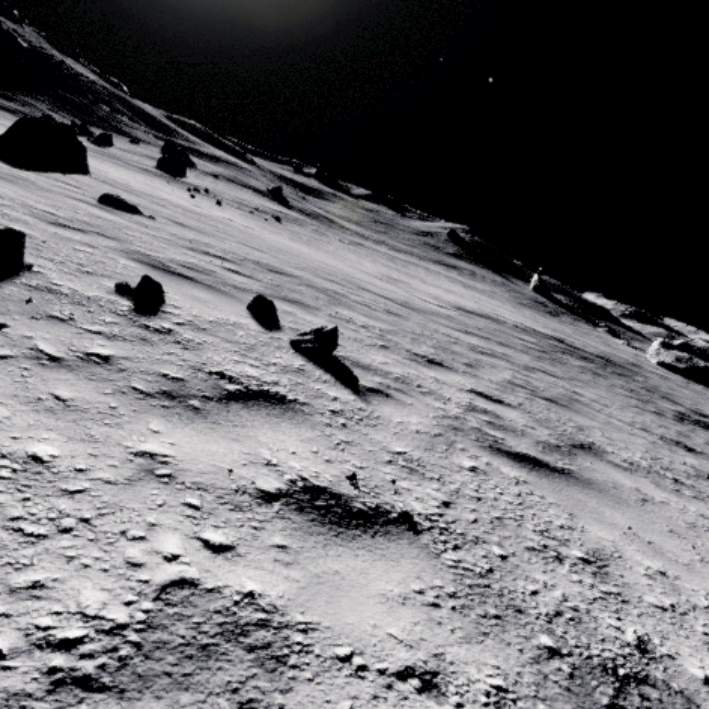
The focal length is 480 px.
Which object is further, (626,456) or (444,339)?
(444,339)

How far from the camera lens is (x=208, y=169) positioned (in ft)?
150

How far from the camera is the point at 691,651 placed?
2.09 metres

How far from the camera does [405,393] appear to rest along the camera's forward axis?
4395 mm

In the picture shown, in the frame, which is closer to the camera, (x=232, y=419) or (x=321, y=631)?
(x=321, y=631)

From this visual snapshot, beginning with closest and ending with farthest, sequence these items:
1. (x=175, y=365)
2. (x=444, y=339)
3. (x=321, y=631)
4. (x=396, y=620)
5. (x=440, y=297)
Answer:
(x=321, y=631) < (x=396, y=620) < (x=175, y=365) < (x=444, y=339) < (x=440, y=297)

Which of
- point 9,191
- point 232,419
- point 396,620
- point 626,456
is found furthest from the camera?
point 9,191

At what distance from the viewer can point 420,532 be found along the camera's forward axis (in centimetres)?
216

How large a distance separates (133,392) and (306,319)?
11.9 feet

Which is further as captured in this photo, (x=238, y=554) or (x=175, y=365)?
(x=175, y=365)

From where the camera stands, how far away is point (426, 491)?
260 centimetres

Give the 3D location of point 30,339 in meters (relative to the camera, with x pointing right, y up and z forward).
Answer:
(-1.59, 0.09, 2.44)

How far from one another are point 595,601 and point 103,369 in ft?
8.26

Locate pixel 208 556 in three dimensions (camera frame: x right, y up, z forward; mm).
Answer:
(-430, -591, 1519)

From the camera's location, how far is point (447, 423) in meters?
4.01

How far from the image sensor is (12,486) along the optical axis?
4.85 feet

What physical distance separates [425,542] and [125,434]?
4.24 ft

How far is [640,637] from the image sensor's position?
6.68ft

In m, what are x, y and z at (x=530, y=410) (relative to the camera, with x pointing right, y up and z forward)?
(2.27, -0.69, 6.16)

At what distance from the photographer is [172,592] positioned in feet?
4.40

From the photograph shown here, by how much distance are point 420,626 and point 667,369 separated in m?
49.5

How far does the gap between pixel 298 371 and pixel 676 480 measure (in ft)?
15.6

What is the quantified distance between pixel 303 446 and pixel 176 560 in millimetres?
1108
